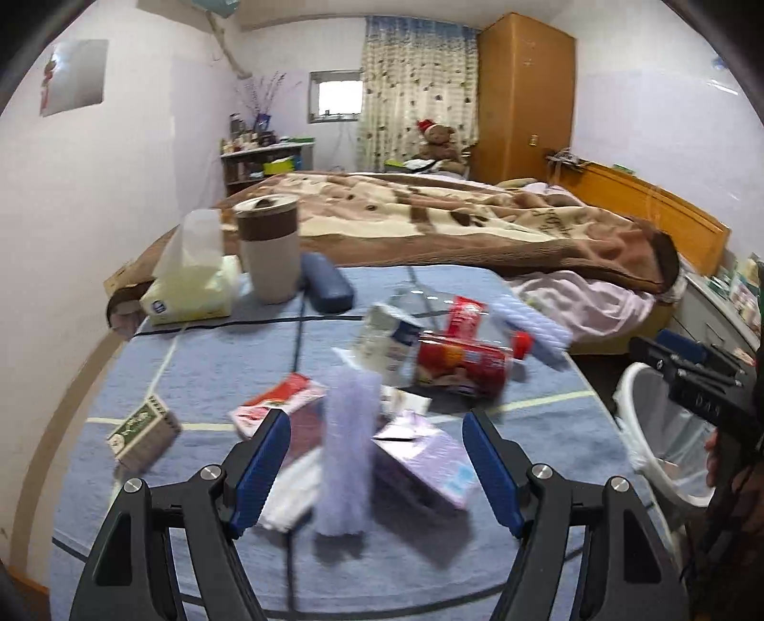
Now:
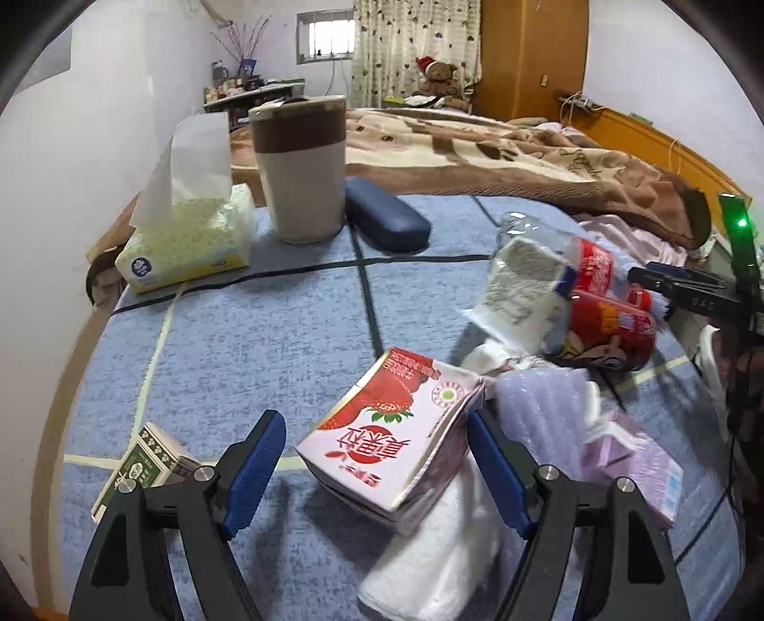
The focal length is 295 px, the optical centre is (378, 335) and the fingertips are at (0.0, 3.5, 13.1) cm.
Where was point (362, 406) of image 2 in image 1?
[265, 398]
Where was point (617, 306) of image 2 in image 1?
[467, 346]
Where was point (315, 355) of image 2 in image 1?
[257, 373]
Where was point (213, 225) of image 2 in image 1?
[208, 286]
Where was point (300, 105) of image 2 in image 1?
[267, 208]
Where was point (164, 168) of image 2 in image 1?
[177, 239]
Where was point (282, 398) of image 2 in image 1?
[232, 394]
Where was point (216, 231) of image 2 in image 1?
[210, 290]
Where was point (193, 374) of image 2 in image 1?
[185, 377]
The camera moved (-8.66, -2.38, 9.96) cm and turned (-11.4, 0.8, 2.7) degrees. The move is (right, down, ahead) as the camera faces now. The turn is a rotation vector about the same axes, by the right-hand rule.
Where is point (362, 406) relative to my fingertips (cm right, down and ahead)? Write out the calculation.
Match in image 1: (265, 398)
Lens distortion: too large to triangulate
Depth ~ 11.3 cm
Right of the camera = (x - centre x) * depth / focal length = (362 - 378) * 11.3 / 295 = -0.6 cm
Down from the camera = (y - centre y) * depth / focal length = (406 - 335) * 11.3 / 295 = 2.7 cm
From the fingertips = (right, down, depth) - fingertips = (-0.6, 2.7, 11.3) - (0.0, 3.5, 13.1) = (-0.6, -0.8, -1.8) cm
Would the fingertips close on that exact spot? maybe
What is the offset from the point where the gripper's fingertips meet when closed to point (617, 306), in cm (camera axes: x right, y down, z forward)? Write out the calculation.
Match in image 1: (467, 346)
Lens distortion: too large to triangulate
Depth ~ 14.8 cm
Right of the camera ~ 16.0 cm
Down from the camera ~ -2.0 cm
From the fingertips = (right, down, depth) - fingertips = (16.0, -2.0, 14.8) - (0.0, 3.5, 13.1) = (16.0, -5.5, 1.7) cm
Would the fingertips close on that exact spot? no
